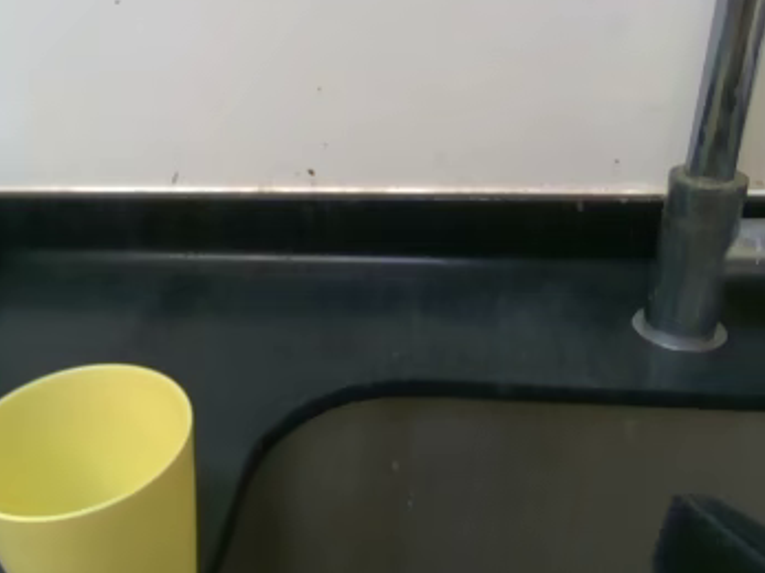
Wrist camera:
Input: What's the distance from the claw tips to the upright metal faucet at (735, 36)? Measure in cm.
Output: Roughly 33.9 centimeters
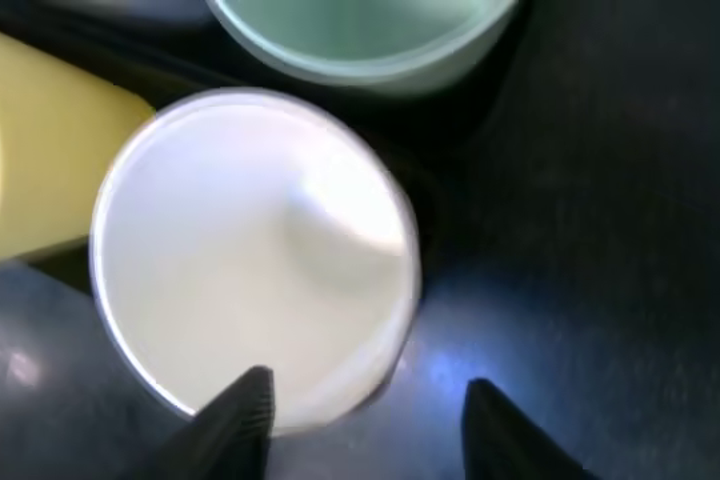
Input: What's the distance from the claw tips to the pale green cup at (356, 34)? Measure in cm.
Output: Roughly 12.8 centimeters
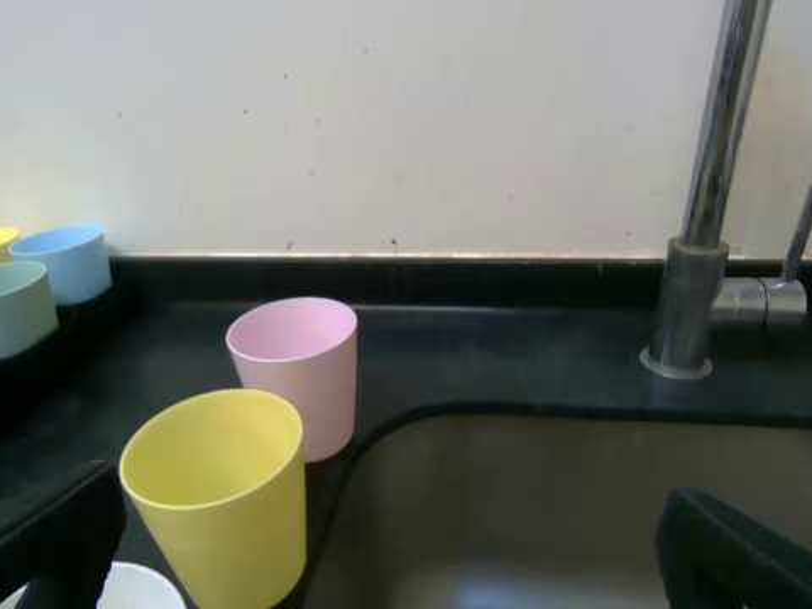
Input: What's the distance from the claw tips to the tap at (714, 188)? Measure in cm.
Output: Roughly 33.9 centimeters
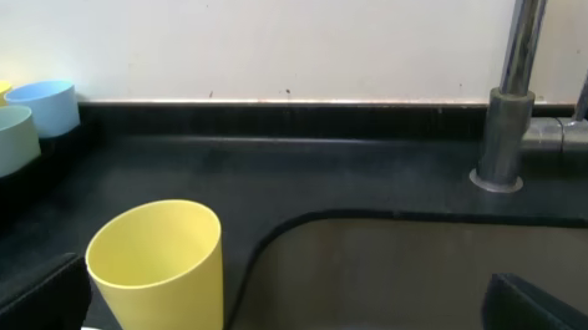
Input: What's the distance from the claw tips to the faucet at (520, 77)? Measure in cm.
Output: Roughly 33.9 centimeters
